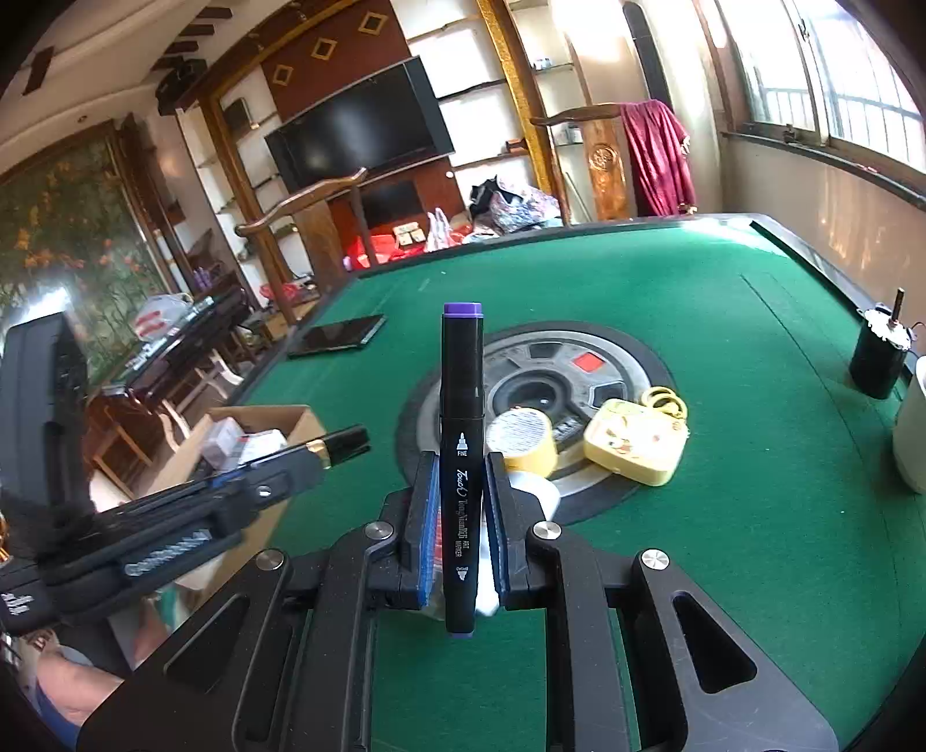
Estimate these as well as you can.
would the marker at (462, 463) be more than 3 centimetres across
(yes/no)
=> No.
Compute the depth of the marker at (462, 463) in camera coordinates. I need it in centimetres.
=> 10.8 centimetres.
